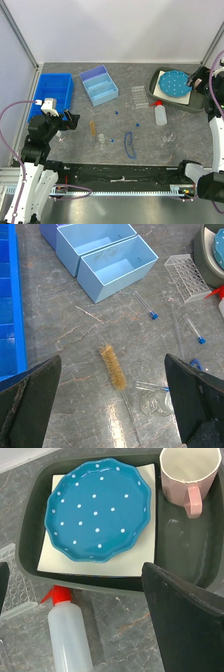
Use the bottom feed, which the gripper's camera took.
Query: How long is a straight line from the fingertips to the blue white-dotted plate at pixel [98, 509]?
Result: Roughly 11.5 inches.
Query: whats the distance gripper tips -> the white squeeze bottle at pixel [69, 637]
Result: roughly 10.4 inches
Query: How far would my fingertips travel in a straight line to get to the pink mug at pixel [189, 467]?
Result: roughly 12.6 inches
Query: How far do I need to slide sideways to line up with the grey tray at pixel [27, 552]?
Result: It comes to 3.7 inches left.
